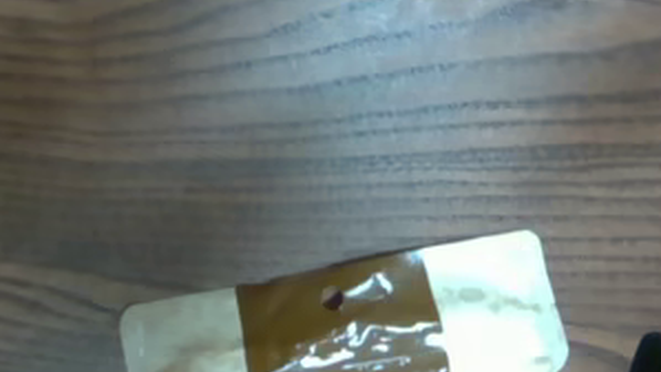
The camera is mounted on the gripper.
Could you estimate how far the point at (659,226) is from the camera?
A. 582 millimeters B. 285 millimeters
B

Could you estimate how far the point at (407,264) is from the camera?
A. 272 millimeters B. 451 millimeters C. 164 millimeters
A

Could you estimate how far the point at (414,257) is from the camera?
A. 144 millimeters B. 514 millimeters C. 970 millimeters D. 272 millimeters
D

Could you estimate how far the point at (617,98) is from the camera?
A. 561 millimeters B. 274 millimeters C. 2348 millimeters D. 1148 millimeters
B

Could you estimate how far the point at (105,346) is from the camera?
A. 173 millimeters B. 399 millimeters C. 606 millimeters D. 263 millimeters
D

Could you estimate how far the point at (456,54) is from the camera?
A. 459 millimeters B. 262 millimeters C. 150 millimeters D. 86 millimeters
B

